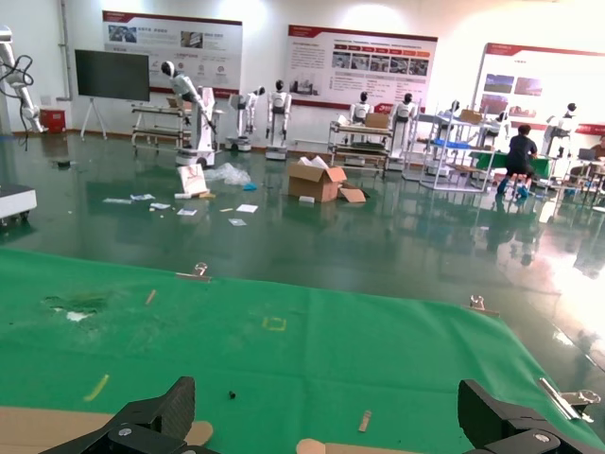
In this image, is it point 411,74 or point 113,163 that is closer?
point 113,163

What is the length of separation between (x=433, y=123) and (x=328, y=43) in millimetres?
2225

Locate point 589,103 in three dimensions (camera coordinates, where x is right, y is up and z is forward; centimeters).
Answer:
(428.1, 189.3, 550.2)

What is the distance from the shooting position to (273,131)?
6.571m

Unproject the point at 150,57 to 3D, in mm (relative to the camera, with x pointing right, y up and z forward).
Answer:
(-2841, 3184, 6787)

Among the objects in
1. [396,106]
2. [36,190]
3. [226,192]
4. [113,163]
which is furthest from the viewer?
[396,106]

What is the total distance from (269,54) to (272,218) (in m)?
3.955

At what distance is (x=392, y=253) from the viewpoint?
3421 mm

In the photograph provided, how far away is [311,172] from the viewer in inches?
164.10

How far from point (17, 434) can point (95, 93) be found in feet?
26.479

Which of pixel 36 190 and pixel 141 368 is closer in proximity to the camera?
pixel 141 368

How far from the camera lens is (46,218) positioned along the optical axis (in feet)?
10.004

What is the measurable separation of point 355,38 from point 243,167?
2856mm

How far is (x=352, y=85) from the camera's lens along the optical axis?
6.336 metres

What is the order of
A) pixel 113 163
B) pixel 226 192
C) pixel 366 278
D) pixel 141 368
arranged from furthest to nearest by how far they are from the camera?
pixel 113 163 > pixel 226 192 > pixel 366 278 > pixel 141 368

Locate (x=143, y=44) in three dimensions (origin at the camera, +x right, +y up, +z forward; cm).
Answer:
(-295.6, 338.2, 672.2)

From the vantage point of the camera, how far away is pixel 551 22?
5.512m

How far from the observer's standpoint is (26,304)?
61.7 cm

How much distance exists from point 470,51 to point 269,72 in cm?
332.7

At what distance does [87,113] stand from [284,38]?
13.239ft

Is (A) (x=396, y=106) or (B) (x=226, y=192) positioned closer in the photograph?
(B) (x=226, y=192)

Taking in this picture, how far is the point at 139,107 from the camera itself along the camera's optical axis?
6.336 metres

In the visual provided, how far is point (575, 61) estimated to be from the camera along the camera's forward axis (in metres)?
5.408
